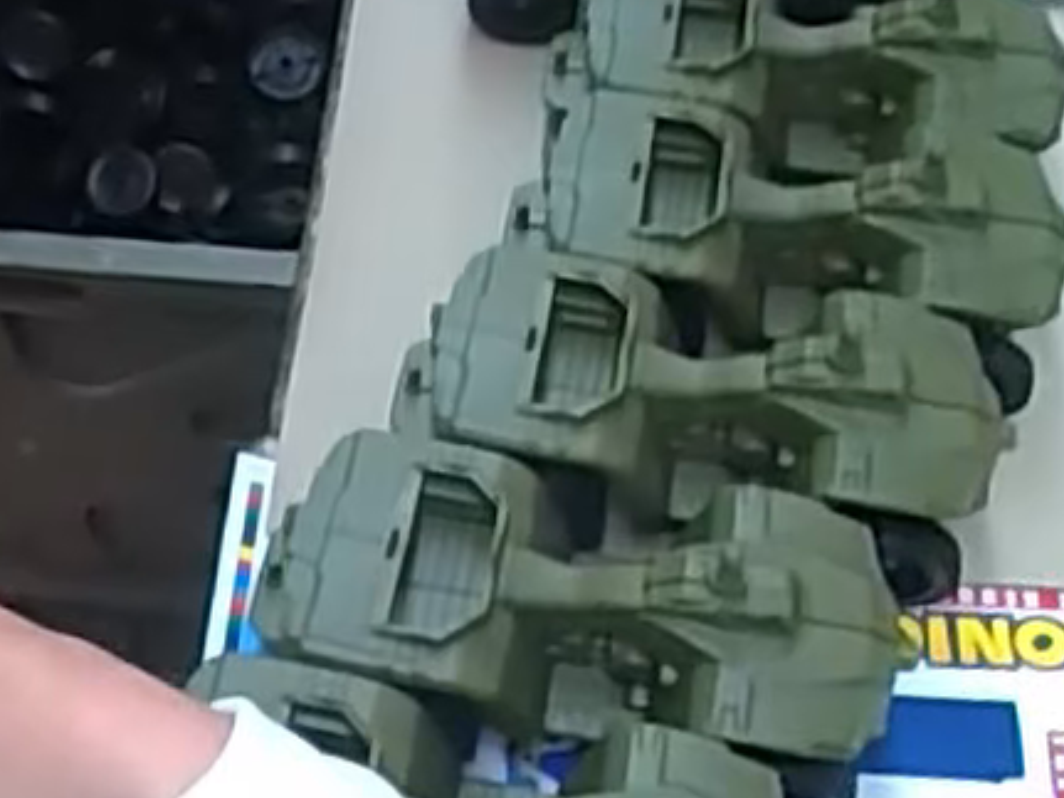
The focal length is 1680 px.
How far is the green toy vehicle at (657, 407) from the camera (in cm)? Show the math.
Opposite edges: (412, 349), (1007, 446)
Physical size ≈ 19.7 cm
Size in pixels = √((1007 - 412)² + (446 - 349)²) = 603 px
Depth = focal length · physical size / size in pixels = 1680 · 19.7 / 603 = 54.9 cm
